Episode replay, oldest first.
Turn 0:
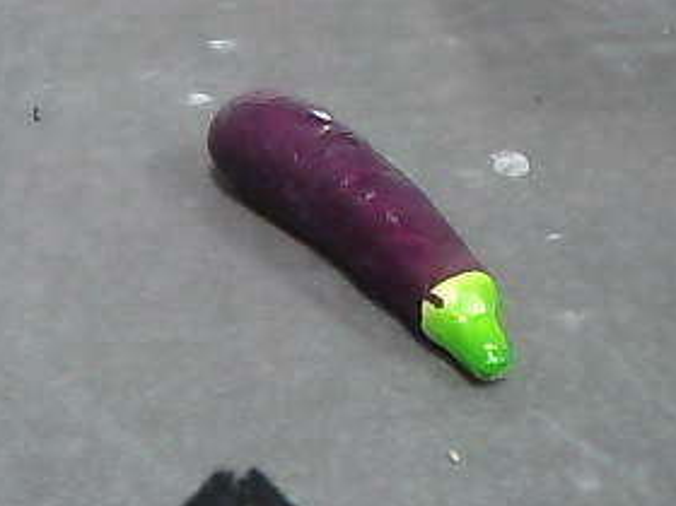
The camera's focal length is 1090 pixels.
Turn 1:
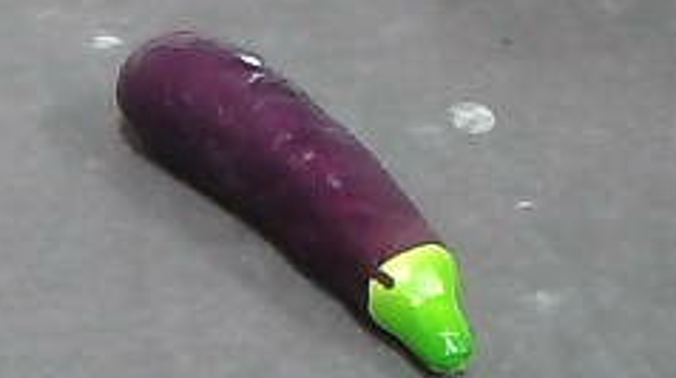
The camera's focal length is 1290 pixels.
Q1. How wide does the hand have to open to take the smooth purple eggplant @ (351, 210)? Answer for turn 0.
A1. 3.9cm

